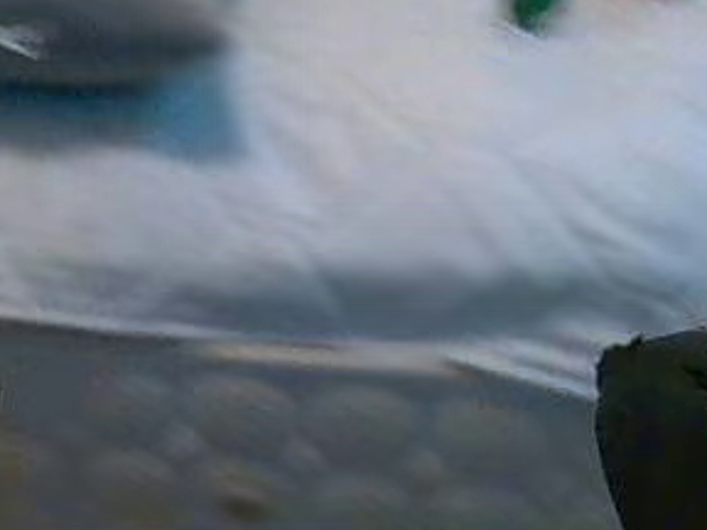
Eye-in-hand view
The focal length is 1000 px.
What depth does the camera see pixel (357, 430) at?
Its depth is about 55.6 cm.
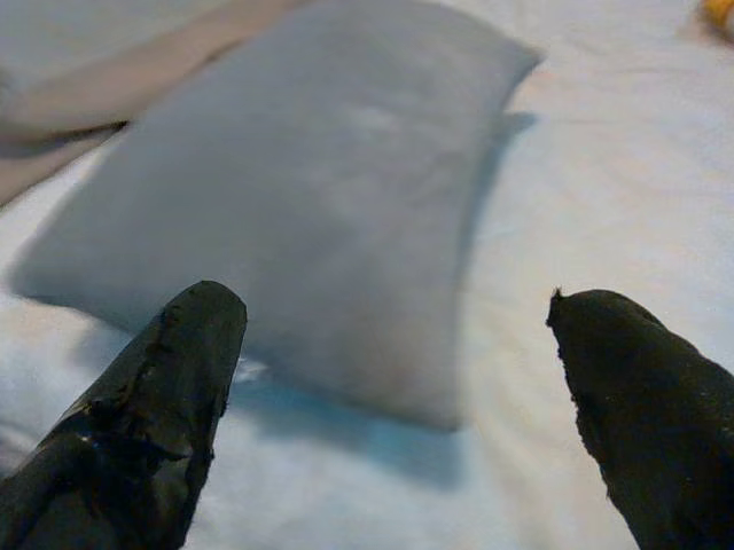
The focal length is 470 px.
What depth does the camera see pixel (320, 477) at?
Its depth is about 26.6 cm.
